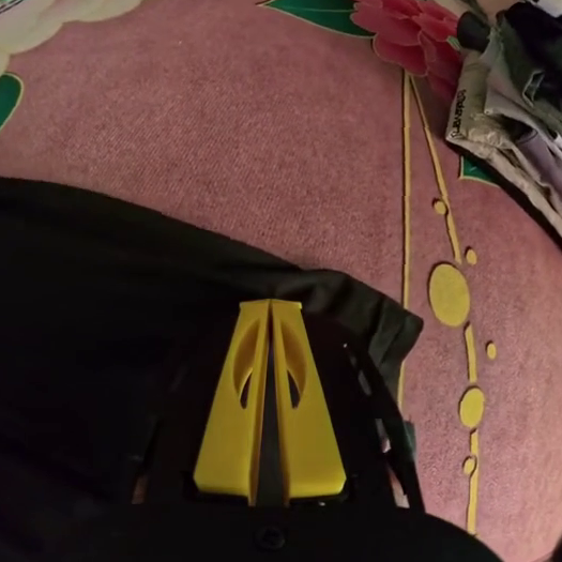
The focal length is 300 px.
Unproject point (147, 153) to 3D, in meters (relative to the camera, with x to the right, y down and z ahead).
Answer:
(-0.118, -0.116, 0.240)

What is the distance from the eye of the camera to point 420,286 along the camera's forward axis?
27.8 centimetres

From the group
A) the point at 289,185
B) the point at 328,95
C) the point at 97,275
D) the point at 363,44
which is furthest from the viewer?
the point at 363,44

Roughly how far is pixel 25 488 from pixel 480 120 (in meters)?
0.61

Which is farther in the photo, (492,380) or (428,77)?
(428,77)

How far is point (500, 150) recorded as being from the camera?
32.4 cm

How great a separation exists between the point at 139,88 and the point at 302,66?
0.20m

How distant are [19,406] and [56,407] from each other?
3.3cm

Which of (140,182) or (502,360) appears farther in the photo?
(502,360)

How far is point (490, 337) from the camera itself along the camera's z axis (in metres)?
0.29

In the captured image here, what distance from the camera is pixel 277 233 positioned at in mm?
251

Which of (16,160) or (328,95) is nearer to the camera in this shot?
(16,160)

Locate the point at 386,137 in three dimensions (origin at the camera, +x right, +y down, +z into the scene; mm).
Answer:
(128, -173, 328)

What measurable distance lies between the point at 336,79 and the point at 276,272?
0.29 metres

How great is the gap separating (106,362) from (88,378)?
0.02 m

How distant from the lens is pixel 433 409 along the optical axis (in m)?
0.25

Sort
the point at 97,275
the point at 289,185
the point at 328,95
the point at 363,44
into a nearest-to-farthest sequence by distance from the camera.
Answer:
the point at 97,275, the point at 289,185, the point at 328,95, the point at 363,44

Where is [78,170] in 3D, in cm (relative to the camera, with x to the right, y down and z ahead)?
(-17.5, -10.1, 21.8)

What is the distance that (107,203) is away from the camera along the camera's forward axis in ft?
0.71

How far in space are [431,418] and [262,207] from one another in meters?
0.25

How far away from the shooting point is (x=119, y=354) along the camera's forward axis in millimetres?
187

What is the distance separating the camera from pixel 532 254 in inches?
13.90

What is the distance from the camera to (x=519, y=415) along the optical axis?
27.4 centimetres
